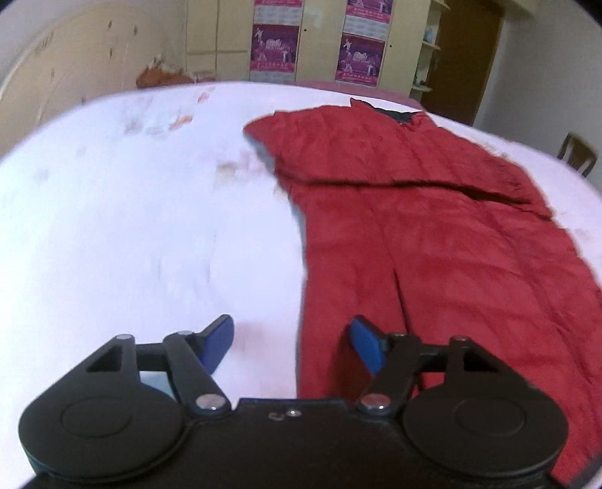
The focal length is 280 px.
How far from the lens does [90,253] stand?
0.19 meters

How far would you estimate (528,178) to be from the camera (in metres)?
0.39

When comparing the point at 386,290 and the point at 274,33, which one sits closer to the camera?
the point at 386,290

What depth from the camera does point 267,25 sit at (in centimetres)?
177.6

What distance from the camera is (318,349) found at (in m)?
0.15

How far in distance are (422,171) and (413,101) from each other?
1.97 metres

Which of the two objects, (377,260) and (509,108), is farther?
(509,108)

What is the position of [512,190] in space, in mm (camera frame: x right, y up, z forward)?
(336, 98, 327)

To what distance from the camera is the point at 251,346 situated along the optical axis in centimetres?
15.2

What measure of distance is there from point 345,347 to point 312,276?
0.06m

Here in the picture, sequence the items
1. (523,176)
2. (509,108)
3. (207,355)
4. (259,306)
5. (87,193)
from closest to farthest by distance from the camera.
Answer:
(207,355), (259,306), (87,193), (523,176), (509,108)

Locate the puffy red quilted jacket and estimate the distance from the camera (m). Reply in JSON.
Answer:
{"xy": [433, 241], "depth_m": 0.215}

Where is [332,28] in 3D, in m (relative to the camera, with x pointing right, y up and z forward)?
(0.326, 1.919, 1.799)

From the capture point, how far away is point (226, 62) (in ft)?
6.60

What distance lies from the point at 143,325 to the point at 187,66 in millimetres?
2672

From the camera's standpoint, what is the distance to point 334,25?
177.6cm

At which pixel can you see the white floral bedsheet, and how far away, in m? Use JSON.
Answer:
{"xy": [132, 226], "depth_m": 0.221}

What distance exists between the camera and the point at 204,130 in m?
0.38

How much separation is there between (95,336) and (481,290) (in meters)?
0.28
